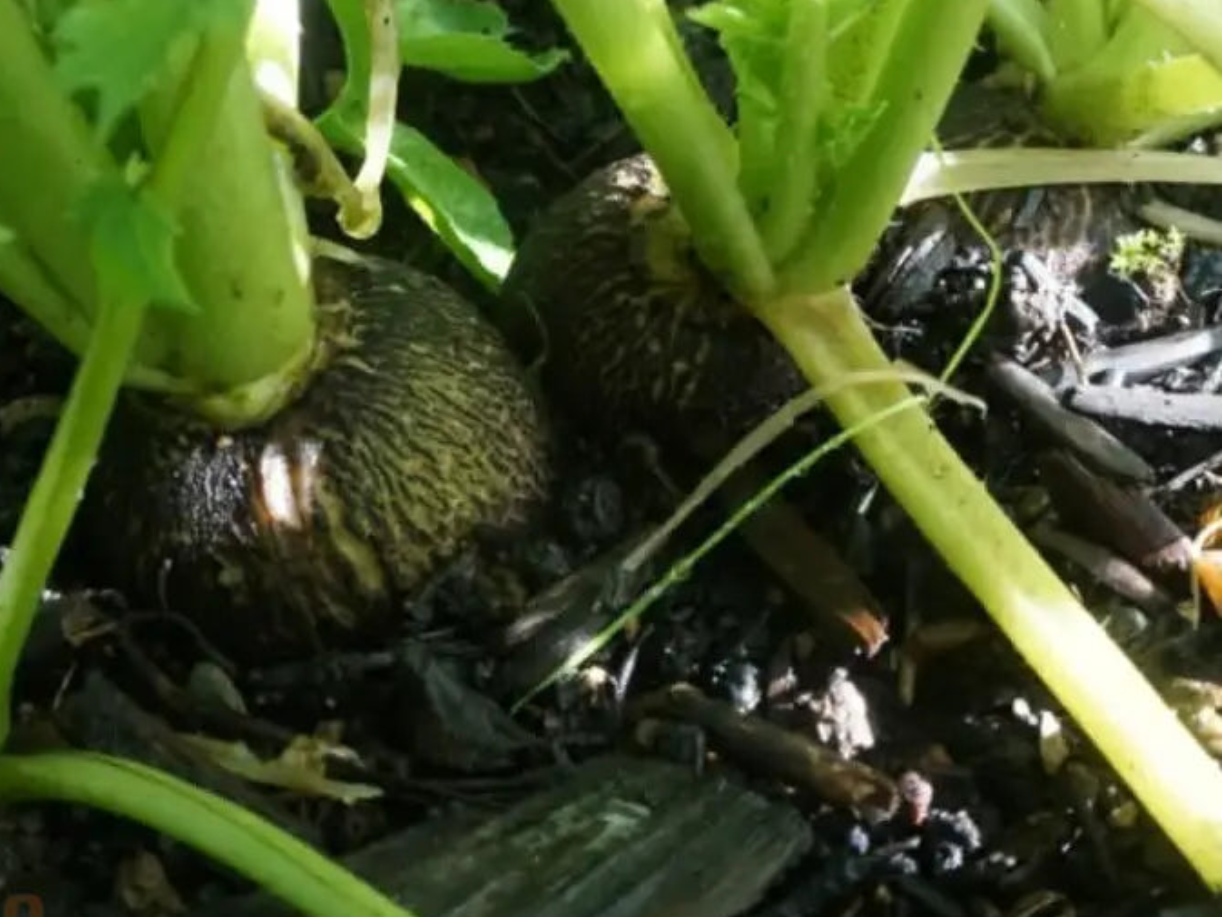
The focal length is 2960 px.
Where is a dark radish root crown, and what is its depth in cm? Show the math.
Pixel: (329, 474)
Edges: (122, 587), (522, 369)
Apparent size = sqrt((522 - 122)^2 + (587 - 369)^2) = 456 px
Physical size: about 7.7 cm
Distance = focal length * physical size / apparent size = 2960 * 7.7 / 456 = 50.0 cm
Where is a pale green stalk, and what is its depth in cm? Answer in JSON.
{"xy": [164, 187], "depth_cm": 40.0}
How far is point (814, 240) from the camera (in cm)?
50.2
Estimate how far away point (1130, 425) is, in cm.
53.3
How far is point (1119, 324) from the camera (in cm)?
55.8
